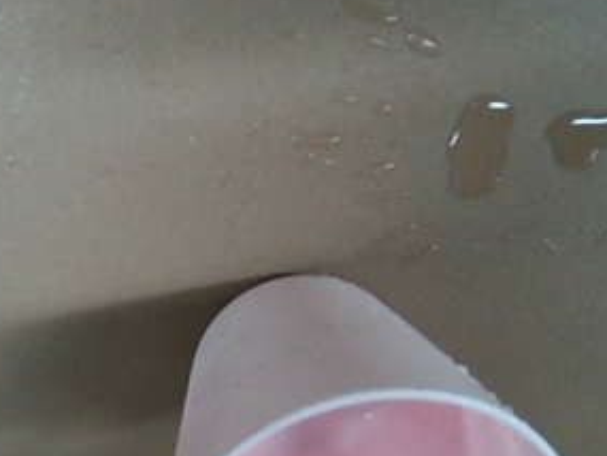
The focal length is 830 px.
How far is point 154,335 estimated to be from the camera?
0.213 metres

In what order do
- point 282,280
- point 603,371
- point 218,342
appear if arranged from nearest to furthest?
point 218,342 → point 282,280 → point 603,371

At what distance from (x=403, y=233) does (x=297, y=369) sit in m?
0.075

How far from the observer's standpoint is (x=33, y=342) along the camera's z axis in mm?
207

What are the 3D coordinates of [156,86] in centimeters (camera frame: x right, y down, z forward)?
(-3.5, -3.3, 19.5)

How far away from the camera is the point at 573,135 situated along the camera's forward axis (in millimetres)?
218

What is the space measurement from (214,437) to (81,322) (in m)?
0.077

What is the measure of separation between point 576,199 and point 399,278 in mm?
50

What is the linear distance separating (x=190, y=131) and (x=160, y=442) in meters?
0.087

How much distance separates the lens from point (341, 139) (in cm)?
20.7

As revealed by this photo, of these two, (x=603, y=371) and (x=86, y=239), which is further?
(x=603, y=371)

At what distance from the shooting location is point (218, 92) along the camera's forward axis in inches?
7.78

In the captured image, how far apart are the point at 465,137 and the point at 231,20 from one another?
0.065 m

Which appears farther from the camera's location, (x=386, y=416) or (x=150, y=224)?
(x=386, y=416)

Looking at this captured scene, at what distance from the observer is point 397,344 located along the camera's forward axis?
165 millimetres

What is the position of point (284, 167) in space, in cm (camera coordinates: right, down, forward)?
(-0.5, -1.5, 20.6)

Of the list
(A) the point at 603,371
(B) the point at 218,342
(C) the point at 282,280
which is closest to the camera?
(B) the point at 218,342

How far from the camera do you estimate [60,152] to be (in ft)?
0.638

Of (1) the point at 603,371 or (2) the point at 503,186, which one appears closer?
(2) the point at 503,186

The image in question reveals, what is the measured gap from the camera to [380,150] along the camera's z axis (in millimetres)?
209

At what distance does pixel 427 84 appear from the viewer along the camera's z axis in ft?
0.678

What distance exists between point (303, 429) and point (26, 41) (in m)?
0.125

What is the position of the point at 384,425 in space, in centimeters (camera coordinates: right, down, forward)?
(2.2, 5.4, 22.4)
